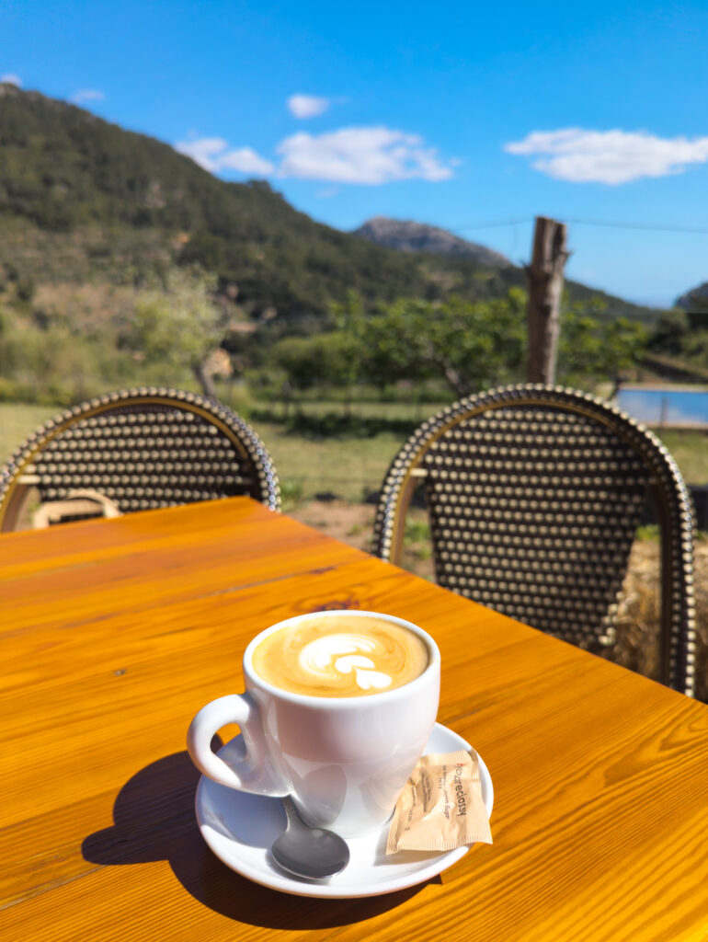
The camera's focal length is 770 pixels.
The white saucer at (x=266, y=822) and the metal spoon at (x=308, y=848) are 36 millimetres apart.
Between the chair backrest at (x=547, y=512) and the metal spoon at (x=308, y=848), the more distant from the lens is the chair backrest.
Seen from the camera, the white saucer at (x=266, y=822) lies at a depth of 383 millimetres.
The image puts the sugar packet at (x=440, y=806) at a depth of 376 millimetres.
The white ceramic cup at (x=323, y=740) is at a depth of 352 millimetres.
